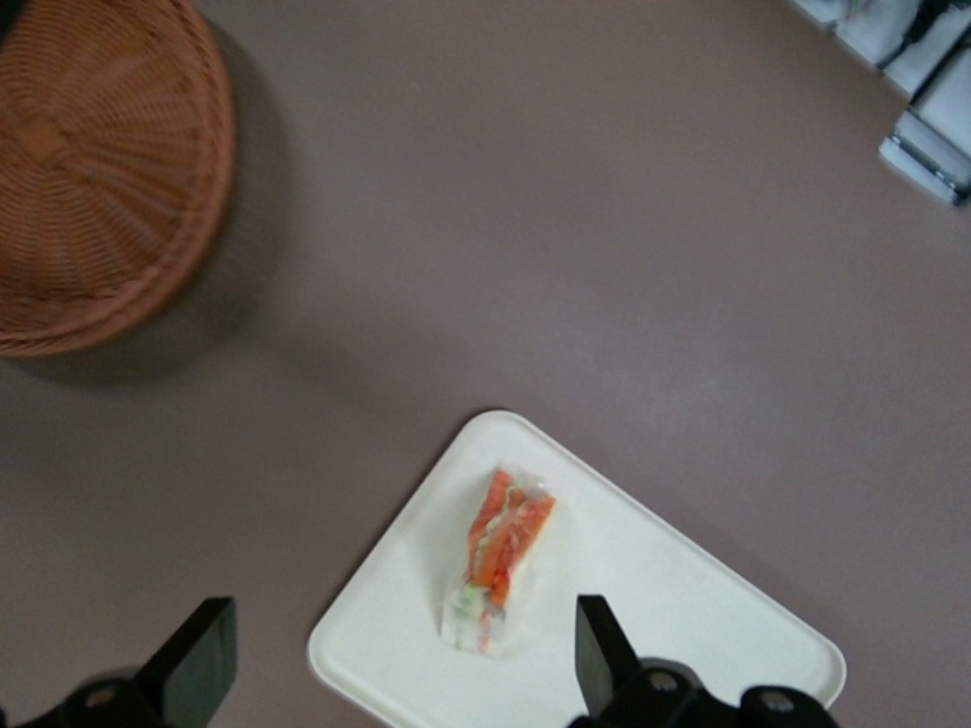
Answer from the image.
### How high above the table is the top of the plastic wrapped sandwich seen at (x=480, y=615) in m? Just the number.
0.080

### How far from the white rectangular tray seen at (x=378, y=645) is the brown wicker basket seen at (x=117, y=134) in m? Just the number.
0.426

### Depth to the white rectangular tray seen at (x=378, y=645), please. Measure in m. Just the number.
0.466

